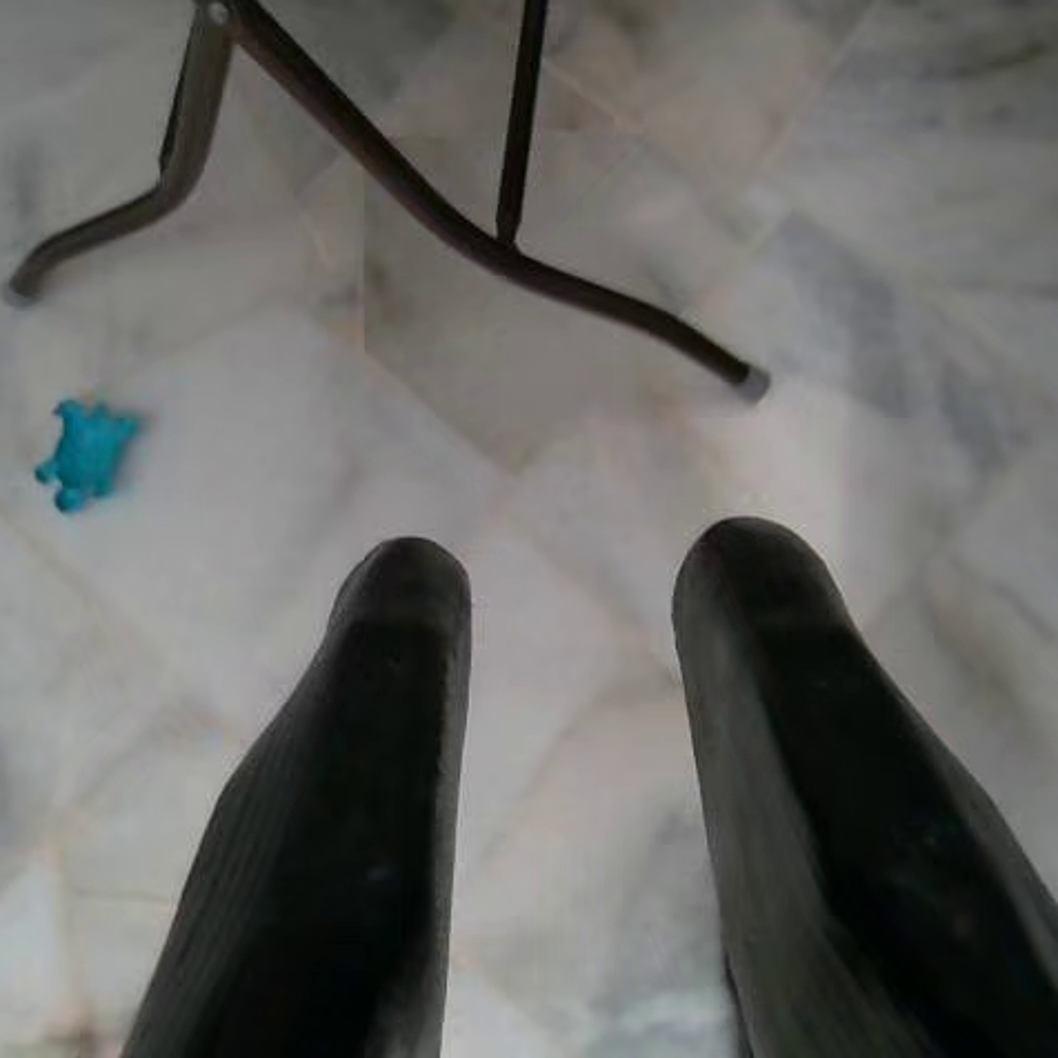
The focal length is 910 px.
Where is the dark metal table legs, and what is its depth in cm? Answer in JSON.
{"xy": [450, 214], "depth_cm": 55.5}
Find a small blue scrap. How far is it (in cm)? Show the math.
Location: (87, 450)
Endpoints: (67, 512), (104, 402)
Span in the image = sqrt((104 - 67)^2 + (512 - 402)^2) = 116 px
Real span: about 9.5 cm
Depth = focal length * real span / span in the image = 910 * 9.5 / 116 = 74.5 cm
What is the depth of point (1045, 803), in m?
0.63
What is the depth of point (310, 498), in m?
0.72
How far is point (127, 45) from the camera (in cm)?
86.0
